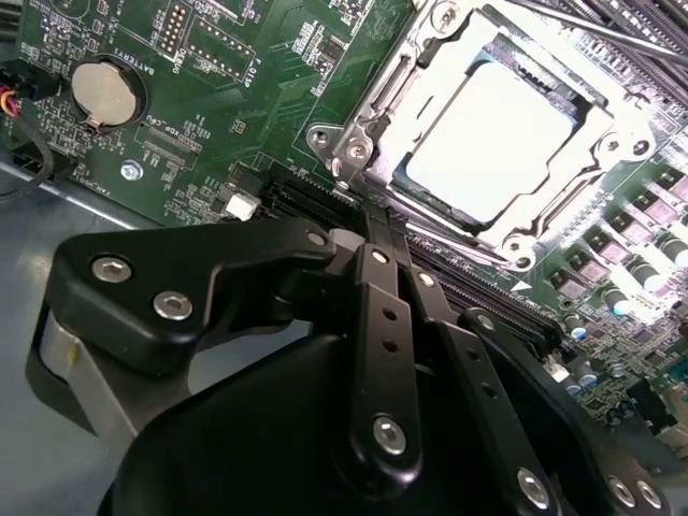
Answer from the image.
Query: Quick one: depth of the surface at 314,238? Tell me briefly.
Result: Roughly 113 mm.
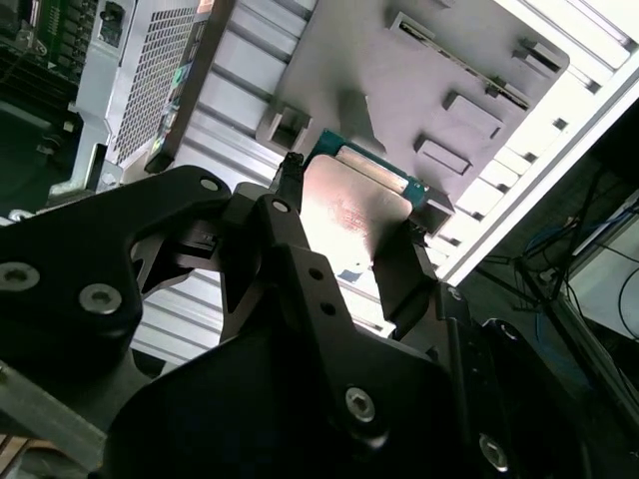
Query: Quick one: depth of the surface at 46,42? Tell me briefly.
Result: Roughly 336 mm.
